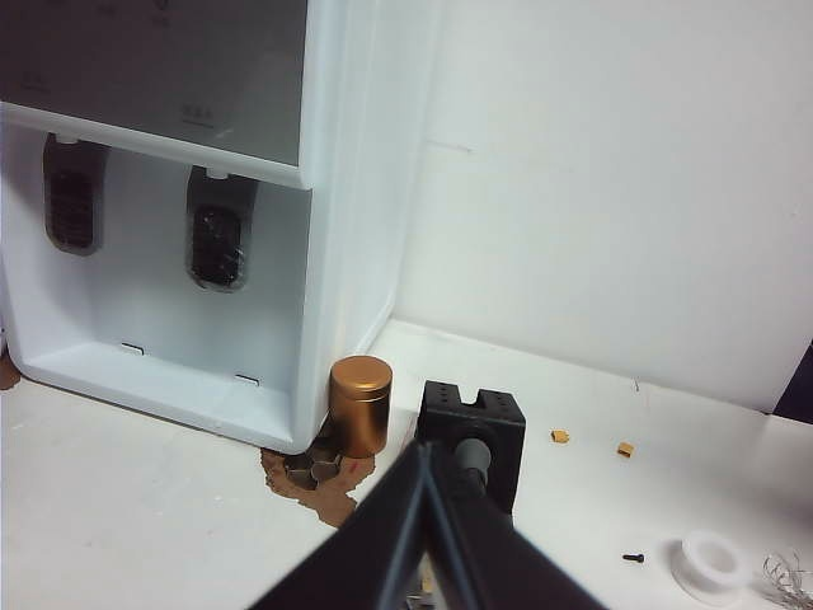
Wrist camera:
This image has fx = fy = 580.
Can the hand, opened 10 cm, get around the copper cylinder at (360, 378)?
yes
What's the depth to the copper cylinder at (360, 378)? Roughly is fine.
42 cm
